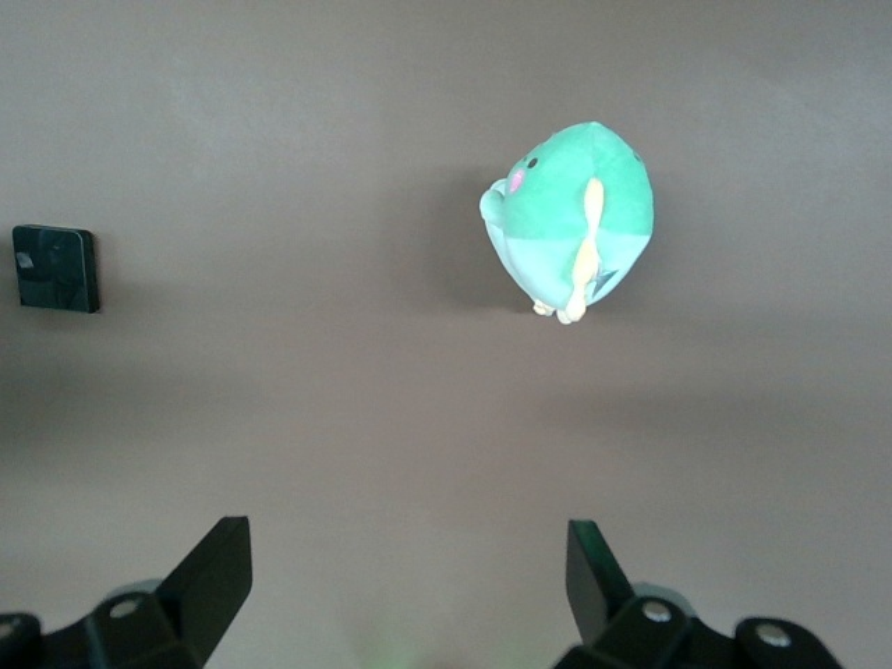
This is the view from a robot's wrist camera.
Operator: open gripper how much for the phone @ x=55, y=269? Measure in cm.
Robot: The phone @ x=55, y=269 is approximately 8.0 cm in width.
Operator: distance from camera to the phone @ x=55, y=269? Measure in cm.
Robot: Measured from the camera, the phone @ x=55, y=269 is 54.1 cm away.
